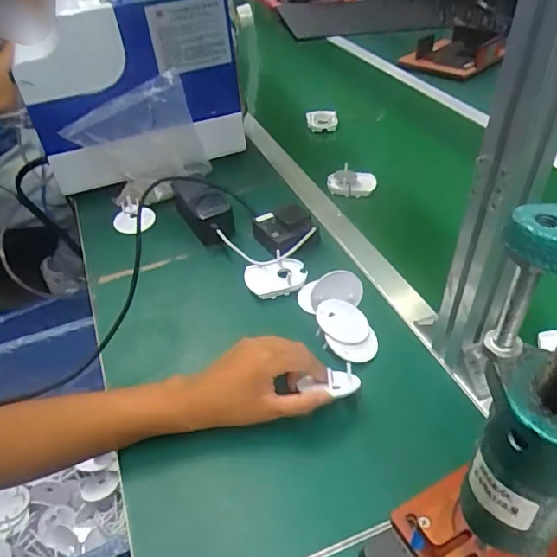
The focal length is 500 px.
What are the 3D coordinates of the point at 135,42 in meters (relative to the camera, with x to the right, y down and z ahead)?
(-0.216, -0.355, 0.750)

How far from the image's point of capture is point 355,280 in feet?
1.897

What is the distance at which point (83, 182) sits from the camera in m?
0.827

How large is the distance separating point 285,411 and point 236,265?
0.258 metres

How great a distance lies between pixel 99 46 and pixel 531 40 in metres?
0.581

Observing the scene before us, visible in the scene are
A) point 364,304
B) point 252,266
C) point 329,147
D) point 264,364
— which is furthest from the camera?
point 329,147

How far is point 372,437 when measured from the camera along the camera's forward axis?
515mm

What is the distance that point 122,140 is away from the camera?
0.735 m

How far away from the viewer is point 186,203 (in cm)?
71.6

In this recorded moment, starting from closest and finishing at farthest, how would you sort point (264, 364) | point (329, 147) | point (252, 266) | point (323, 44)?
point (264, 364)
point (252, 266)
point (329, 147)
point (323, 44)

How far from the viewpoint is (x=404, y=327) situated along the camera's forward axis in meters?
0.585

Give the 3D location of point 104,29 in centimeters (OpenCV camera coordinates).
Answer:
(-23.8, -34.0, 68.1)

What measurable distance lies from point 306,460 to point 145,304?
280 millimetres

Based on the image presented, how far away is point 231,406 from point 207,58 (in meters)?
0.548

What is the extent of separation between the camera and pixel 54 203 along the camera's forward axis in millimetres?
1174

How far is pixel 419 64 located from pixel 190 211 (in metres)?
0.729

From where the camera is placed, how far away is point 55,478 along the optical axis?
84.6 centimetres

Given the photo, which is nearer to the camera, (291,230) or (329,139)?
(291,230)

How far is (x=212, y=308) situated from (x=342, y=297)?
0.528 ft

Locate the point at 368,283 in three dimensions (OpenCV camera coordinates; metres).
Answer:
(0.113, 0.006, 0.623)

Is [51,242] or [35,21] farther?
[51,242]

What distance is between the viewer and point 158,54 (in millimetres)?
756

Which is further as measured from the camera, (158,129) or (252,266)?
(158,129)
